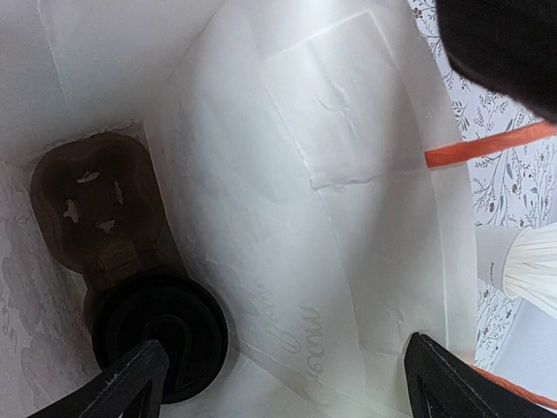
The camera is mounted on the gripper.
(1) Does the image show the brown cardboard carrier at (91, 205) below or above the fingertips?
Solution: above
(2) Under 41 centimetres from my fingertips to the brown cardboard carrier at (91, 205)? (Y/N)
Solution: Y
